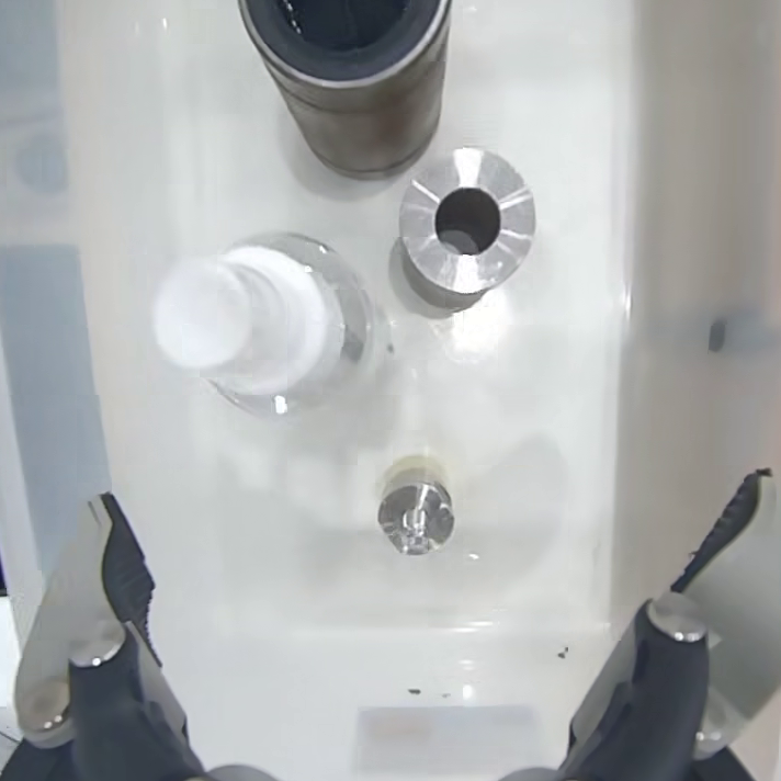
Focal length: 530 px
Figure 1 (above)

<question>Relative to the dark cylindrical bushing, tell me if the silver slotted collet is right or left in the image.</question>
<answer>right</answer>
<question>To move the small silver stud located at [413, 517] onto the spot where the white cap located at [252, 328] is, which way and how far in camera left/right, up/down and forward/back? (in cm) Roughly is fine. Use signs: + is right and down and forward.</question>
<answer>-2, -4, -10</answer>
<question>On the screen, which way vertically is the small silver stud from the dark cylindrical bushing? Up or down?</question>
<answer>down</answer>
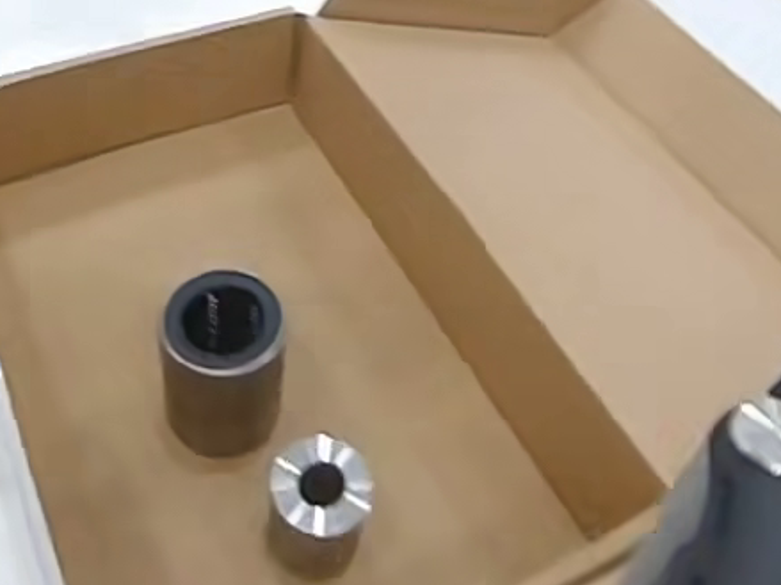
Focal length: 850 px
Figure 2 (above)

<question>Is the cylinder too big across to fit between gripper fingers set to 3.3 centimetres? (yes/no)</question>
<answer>Yes</answer>
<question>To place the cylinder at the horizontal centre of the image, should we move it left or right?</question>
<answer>right</answer>
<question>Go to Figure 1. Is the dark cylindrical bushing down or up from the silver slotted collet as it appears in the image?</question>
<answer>up</answer>
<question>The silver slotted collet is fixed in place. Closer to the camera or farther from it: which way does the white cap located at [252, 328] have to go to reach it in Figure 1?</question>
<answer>farther</answer>
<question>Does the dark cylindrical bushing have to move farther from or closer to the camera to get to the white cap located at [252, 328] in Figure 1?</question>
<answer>closer</answer>
